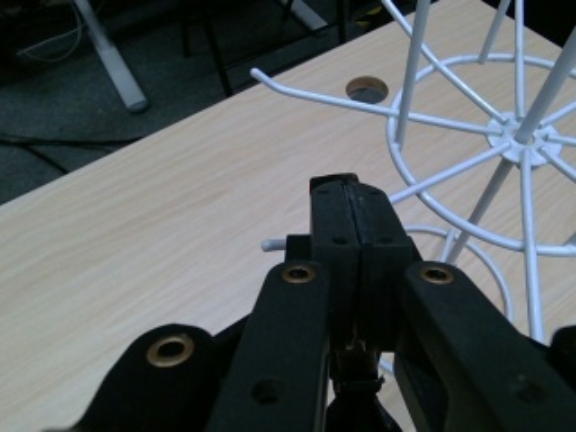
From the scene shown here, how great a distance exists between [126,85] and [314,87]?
45.75 inches

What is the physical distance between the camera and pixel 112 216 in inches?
15.45

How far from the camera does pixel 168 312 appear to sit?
1.101 ft

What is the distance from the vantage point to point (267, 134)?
43.5 cm

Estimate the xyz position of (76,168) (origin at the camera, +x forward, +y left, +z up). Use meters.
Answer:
(1.297, 0.671, 0.152)

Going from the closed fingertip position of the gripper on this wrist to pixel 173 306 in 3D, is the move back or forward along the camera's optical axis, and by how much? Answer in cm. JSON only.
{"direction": "forward", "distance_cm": 22.7}

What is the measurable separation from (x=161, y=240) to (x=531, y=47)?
503 millimetres

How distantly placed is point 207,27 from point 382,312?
1.184 metres

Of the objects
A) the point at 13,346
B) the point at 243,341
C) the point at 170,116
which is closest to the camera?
the point at 243,341

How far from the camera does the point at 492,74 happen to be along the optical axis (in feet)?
1.516

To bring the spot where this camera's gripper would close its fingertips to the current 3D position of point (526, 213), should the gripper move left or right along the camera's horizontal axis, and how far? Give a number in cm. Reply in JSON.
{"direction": "right", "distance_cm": 5.9}

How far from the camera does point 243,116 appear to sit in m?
0.453

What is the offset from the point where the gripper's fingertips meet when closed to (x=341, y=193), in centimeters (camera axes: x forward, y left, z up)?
(0.9, 0.2, 0.9)

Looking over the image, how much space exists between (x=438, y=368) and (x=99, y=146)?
145.7cm

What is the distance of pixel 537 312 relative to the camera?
3.45 inches

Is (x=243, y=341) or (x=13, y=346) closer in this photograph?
(x=243, y=341)

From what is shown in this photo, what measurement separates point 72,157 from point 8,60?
1.918 ft

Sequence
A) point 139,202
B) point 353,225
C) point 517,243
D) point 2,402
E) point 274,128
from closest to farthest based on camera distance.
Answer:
point 353,225
point 517,243
point 2,402
point 139,202
point 274,128

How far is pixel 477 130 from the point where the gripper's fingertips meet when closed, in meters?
0.074

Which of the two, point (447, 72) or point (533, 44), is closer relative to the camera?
point (447, 72)

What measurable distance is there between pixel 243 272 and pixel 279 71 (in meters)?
1.242

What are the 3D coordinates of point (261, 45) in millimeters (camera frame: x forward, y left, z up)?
(1530, 99, 662)

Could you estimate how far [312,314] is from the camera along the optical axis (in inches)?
2.57

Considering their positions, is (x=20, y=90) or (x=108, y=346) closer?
(x=108, y=346)

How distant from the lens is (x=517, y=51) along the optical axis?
0.550 ft

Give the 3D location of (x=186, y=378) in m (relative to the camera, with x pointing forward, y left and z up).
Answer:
(0.057, 0.014, -0.023)

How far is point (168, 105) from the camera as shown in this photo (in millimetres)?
1421
